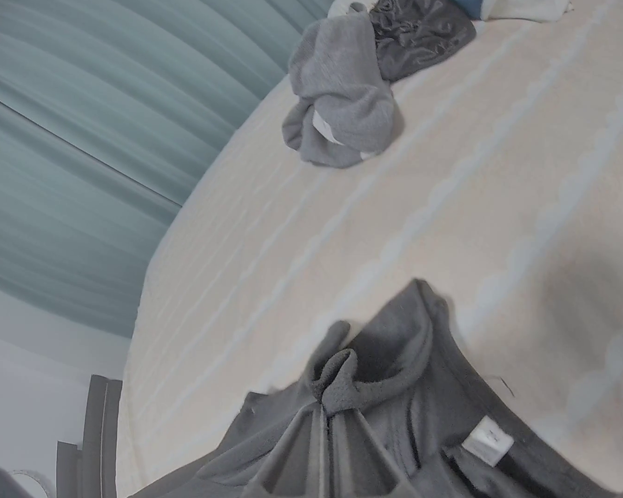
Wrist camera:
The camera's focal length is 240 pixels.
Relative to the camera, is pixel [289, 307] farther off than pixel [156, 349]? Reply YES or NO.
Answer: NO
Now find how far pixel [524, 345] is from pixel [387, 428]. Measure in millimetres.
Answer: 86
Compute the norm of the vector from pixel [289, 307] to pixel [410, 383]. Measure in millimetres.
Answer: 143
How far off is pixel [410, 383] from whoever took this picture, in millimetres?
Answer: 108
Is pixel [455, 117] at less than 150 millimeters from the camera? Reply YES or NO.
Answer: NO
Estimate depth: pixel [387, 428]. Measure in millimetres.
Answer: 103
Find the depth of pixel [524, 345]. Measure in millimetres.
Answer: 92
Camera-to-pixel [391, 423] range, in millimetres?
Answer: 103
